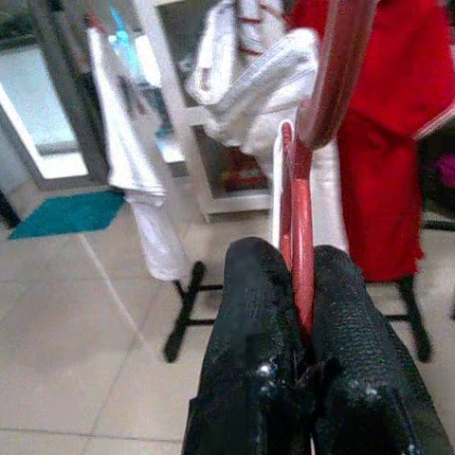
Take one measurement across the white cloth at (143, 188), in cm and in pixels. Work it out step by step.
Actual size ≈ 44.9 cm
Endpoints: (111, 49), (164, 279)
Size in pixels = sqrt((164 - 111)^2 + (279 - 49)^2) = 236 px
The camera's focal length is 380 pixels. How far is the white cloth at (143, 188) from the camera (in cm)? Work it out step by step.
Distance from the camera = focal length * actual size / size in pixels = 380 * 44.9 / 236 = 72.3 cm
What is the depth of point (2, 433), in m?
0.909
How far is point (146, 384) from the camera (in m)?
0.946
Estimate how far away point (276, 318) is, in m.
0.062
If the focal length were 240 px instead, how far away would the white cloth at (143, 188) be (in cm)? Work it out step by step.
Distance from the camera = focal length * actual size / size in pixels = 240 * 44.9 / 236 = 45.7 cm
